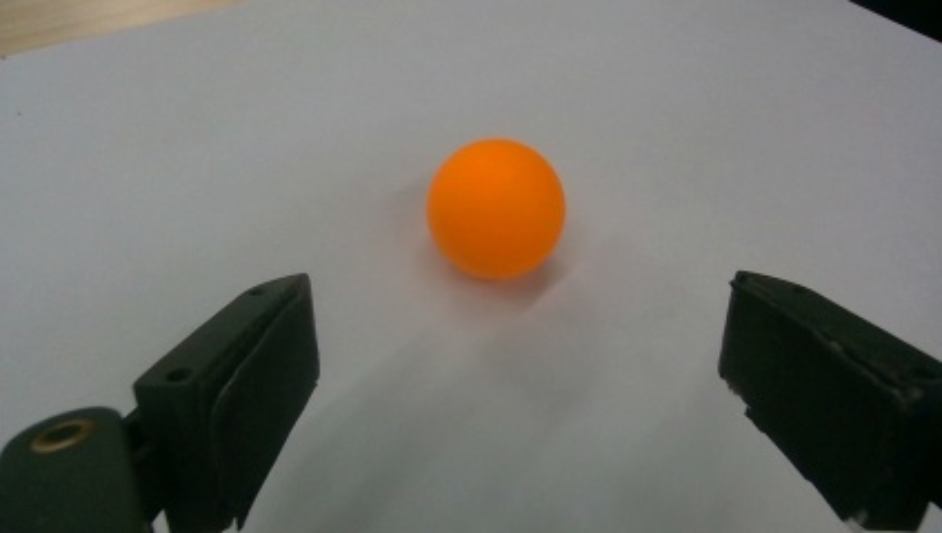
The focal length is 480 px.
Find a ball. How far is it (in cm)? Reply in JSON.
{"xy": [496, 207], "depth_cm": 12.5}
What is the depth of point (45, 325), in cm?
12.6
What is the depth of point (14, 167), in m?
0.155
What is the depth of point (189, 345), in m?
0.070
